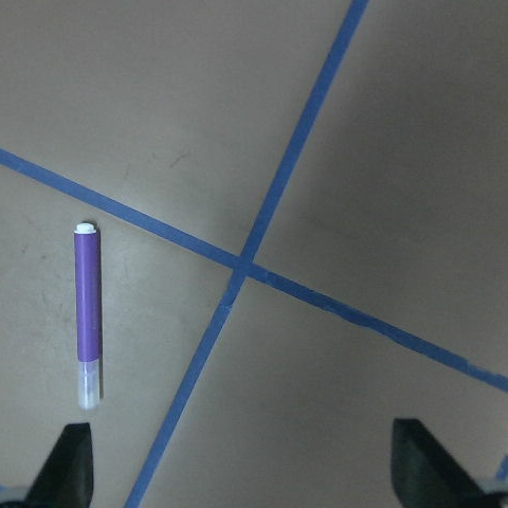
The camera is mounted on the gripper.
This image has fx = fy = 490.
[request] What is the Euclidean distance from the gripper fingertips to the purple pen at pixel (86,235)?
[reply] Approx. 21.3cm.
